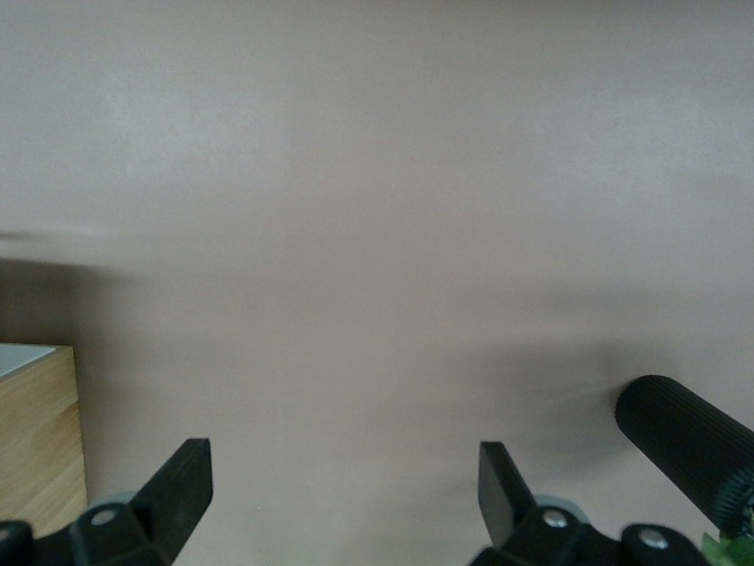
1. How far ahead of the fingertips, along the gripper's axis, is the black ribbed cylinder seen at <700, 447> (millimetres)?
It's 260 millimetres.
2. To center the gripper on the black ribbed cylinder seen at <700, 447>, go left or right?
That's right.
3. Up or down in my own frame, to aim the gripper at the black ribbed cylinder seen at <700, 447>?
Shift down.
